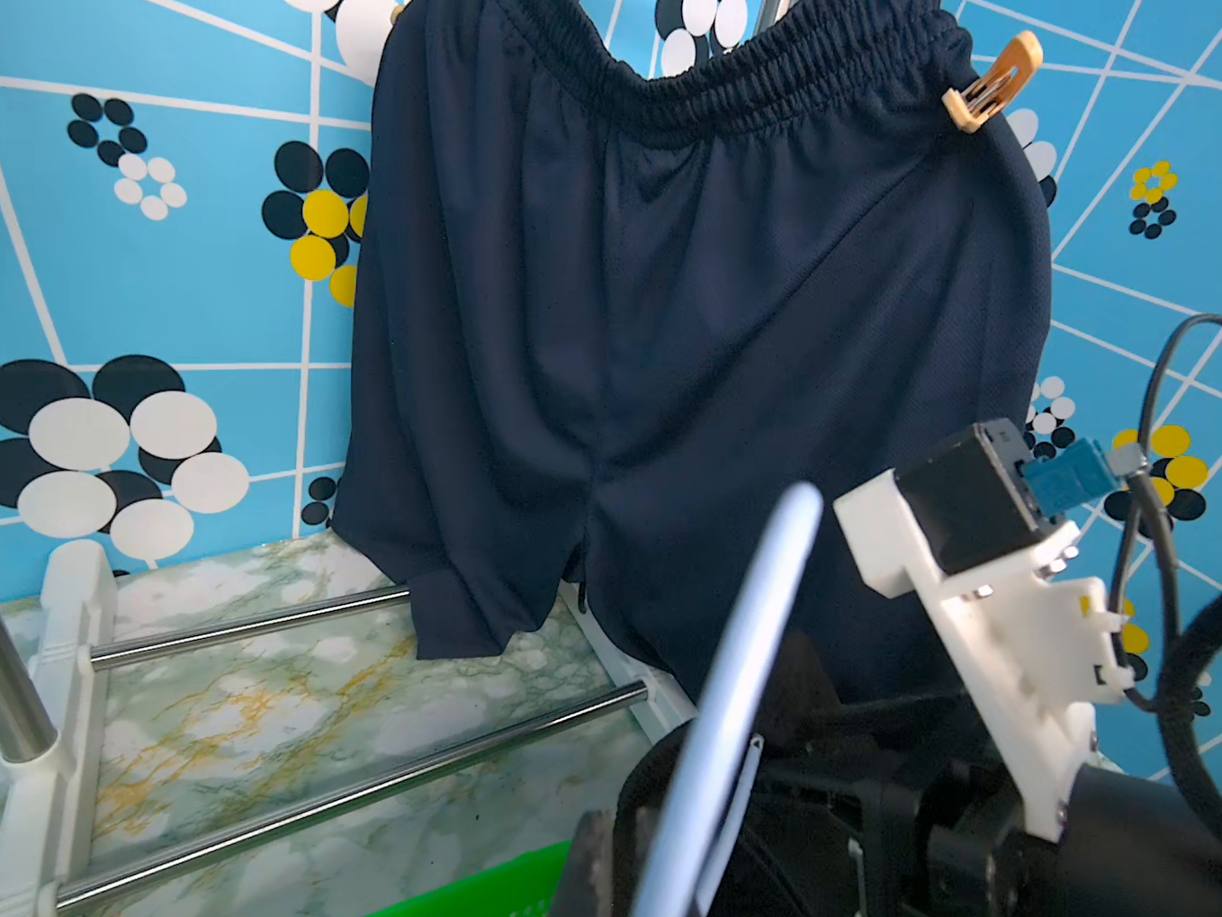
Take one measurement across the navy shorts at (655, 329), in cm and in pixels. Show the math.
Physical span: about 43.6 cm
Opposite edges: (356, 301), (1035, 366)
Span in pixels = sqrt((1035 - 356)^2 + (366 - 301)^2) = 682 px
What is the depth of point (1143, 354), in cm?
56.2
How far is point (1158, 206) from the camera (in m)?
0.535
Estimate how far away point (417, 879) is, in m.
0.386
